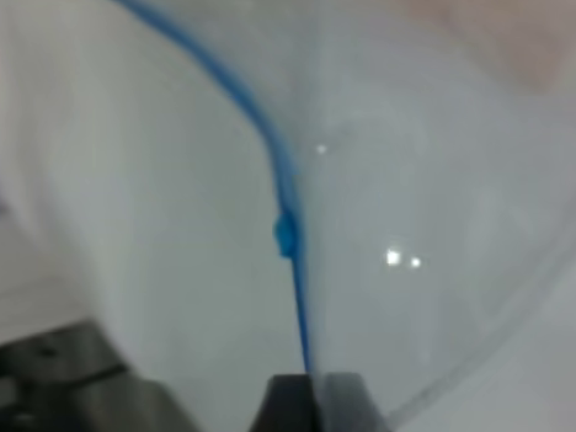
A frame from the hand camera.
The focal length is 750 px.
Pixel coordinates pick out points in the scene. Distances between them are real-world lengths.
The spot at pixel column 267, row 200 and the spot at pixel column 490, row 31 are thirteen centimetres apart.
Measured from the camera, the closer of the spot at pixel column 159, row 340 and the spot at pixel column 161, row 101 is the spot at pixel column 161, row 101.
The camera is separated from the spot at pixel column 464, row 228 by twenty-one centimetres.
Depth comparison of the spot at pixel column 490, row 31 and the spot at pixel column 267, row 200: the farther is the spot at pixel column 267, row 200.
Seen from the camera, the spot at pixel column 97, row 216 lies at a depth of forty-six centimetres.
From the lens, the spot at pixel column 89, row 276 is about fifty-one centimetres away.
